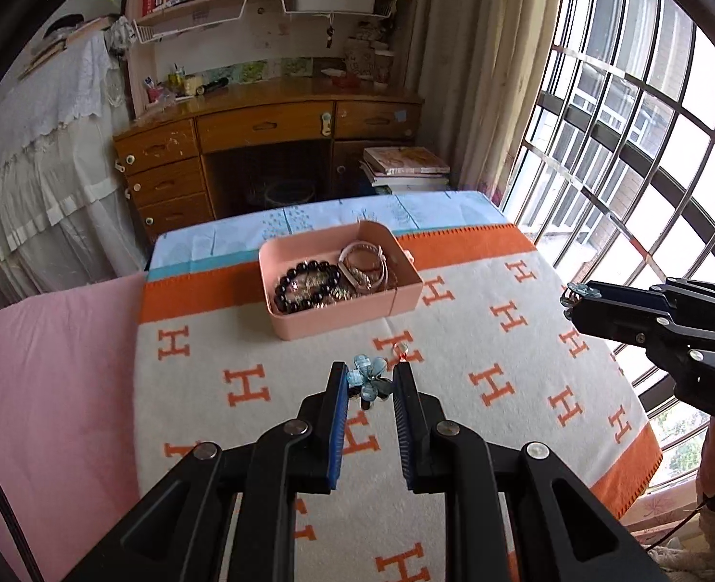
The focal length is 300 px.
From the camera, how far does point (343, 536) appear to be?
0.653 ft

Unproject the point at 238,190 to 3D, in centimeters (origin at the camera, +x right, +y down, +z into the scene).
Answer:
(-59.4, -50.0, 133.0)

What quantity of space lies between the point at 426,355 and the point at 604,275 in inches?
27.51

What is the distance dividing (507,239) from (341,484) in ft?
1.558

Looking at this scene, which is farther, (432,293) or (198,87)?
(198,87)

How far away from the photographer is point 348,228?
403 millimetres

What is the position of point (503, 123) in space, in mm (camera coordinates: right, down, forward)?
(386, -450, 628)

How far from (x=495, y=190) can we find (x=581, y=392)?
0.656m

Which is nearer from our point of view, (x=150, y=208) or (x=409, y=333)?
(x=409, y=333)

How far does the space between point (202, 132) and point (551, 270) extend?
1.101m

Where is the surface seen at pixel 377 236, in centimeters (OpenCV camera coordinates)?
(2.7, -7.6, 41.1)

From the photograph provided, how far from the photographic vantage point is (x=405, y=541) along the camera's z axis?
19.6cm

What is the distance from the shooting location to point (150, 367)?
285 millimetres

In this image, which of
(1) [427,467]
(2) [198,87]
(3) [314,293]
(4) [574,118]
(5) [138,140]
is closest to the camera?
(1) [427,467]

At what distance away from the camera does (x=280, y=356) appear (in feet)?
1.037

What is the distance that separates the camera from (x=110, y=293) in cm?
49.0

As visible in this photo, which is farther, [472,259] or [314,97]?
[314,97]

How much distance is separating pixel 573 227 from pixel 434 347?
0.754 metres

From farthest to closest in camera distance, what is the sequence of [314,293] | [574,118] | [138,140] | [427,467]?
[138,140]
[574,118]
[314,293]
[427,467]

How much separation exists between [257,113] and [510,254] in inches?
35.56

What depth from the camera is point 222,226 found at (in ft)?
1.505

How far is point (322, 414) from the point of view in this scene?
0.087 meters

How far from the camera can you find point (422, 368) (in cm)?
31.8
